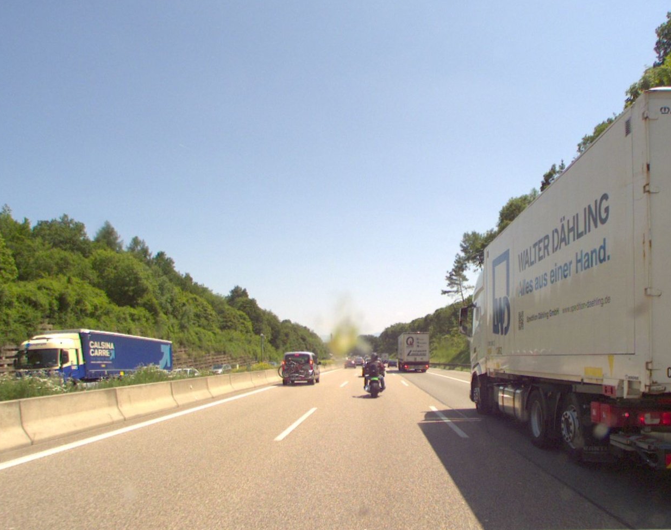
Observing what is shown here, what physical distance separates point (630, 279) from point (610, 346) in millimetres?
809

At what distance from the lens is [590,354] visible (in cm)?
605

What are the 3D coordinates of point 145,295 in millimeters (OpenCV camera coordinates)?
(-25906, 4586, 75206)

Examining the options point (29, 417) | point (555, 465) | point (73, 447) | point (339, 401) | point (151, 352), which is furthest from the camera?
point (151, 352)

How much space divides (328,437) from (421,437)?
67.5 inches

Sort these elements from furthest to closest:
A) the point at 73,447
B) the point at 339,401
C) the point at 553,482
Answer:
1. the point at 339,401
2. the point at 73,447
3. the point at 553,482

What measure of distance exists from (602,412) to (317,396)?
1530cm

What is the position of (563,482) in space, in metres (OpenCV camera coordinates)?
(2.64, 2.46, 5.60)

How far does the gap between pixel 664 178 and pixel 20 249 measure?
300 feet

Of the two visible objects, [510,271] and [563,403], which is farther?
[510,271]

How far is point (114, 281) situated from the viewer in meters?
75.4

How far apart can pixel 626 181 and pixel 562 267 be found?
202 cm

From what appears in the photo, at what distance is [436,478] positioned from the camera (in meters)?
6.04

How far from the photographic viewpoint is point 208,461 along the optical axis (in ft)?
24.4

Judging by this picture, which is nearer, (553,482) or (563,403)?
(553,482)

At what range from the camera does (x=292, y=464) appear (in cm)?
717

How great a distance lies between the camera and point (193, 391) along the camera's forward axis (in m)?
18.3

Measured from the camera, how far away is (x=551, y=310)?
7.49 m

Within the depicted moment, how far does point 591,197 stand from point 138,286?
253 ft

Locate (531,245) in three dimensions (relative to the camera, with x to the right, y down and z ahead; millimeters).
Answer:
(3252, -298, 8620)

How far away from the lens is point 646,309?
480 centimetres

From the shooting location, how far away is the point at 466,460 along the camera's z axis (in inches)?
277

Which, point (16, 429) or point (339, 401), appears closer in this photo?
point (16, 429)
